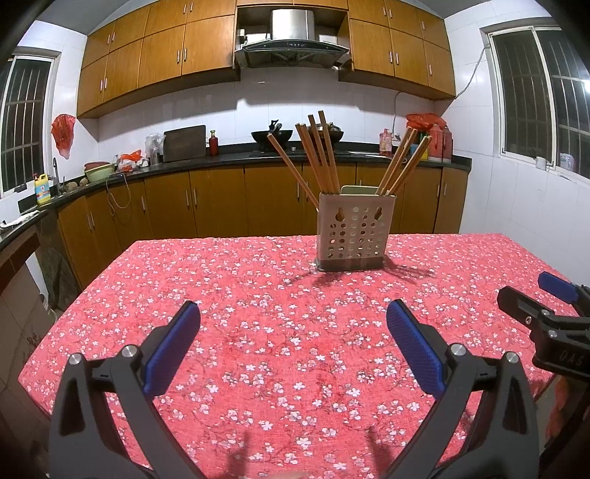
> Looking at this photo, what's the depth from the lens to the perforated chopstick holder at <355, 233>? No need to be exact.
About 38 cm.
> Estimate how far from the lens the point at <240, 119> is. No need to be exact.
Looks like 174 cm.
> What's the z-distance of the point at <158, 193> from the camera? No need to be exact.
It's about 136 cm away.
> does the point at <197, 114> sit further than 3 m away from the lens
No
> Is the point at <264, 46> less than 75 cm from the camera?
No
